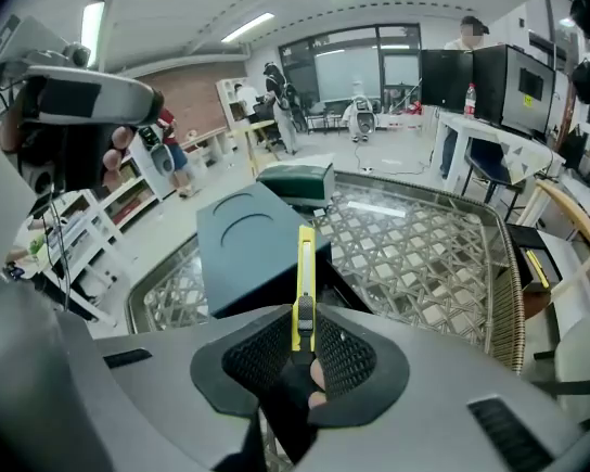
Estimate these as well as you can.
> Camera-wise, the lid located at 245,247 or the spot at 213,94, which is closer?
the lid located at 245,247
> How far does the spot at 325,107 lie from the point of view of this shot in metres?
3.46 m
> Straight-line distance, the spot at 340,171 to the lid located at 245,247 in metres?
0.37 m
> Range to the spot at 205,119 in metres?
3.17 m
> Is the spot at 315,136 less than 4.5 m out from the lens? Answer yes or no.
yes
